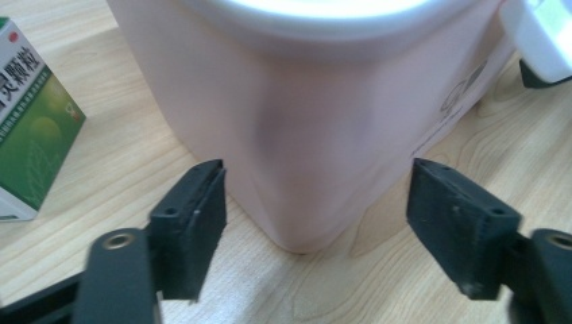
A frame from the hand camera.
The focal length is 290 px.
1. Compared with pixel [510, 266], is pixel [180, 110] closer to the camera? Write 1 for yes and 0 for no.
0
2. Nearer to camera: pixel [64, 222], or pixel [136, 124]? Answer in a sentence.
It's pixel [64, 222].
3. Check whether pixel [441, 235] lies at a greater depth than pixel [34, 234]. Write 1 for yes and 0 for no.
0
4. Pixel [510, 266] to pixel [180, 110], how far? Tell me briefly.
Somewhere around 14.7cm.
5. If I'm looking through this camera, how far away is pixel [507, 103]? Tell me briefly.
Looks like 23.1cm.
